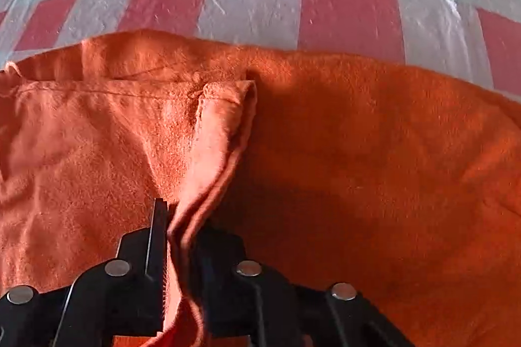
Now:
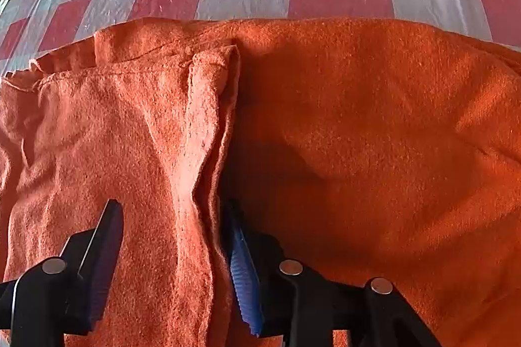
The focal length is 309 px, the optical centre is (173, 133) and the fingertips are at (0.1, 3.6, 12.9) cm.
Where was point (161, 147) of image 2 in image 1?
[161, 181]
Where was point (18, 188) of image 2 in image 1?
out of view
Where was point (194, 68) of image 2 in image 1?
[205, 100]
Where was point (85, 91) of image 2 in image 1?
[72, 107]
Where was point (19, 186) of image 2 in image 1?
out of view
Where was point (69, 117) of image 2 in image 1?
[51, 133]
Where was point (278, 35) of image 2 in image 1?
[300, 72]
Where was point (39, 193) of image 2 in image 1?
[16, 214]
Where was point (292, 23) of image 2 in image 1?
[315, 60]
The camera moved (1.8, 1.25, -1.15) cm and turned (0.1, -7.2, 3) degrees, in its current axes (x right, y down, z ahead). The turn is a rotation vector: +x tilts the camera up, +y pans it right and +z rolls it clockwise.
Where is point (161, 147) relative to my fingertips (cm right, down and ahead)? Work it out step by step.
In image 1: (161, 181)
Lens distortion: small
Without the rotation = (161, 181) rotated by (-0.1, 7.2, -3) degrees = (202, 181)
Disparity in x = 202 - 161 = 41 px
Pixels from centre = 202 - 173 = 29 px
Depth = (focal length · move right - pixels from centre · move ahead) / disparity = (309 · 1.8 - 29 · (-1.15)) / 41 = (556.2 - (-33.35)) / 41 = 589.55 / 41 = 14.4 cm
Right of the camera = (x - centre x) · depth / focal length = (161 - 173) · 14.4 / 309 = -0.6 cm
Down from the camera = (y - centre y) · depth / focal length = (147 - 133) · 14.4 / 309 = 0.7 cm
From the fingertips = (right, down, depth) - fingertips = (-0.6, 0.7, 14.4) - (0.1, 3.6, 12.9) = (-0.7, -2.9, 1.5) cm
If I closed now, would that point be between the fingertips? no
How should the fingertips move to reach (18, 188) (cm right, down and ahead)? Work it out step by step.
In image 1: out of view, so can't triangulate
Estimated depth ≈ 19.6 cm
Right of the camera ≈ -10.9 cm
Down from the camera ≈ 3.9 cm
From the fingertips = (right, down, depth) - fingertips = (-10.9, 3.9, 19.6) - (0.1, 3.6, 12.9) = (-11.0, 0.3, 6.7) cm
If I closed now, would that point be between the fingertips? no
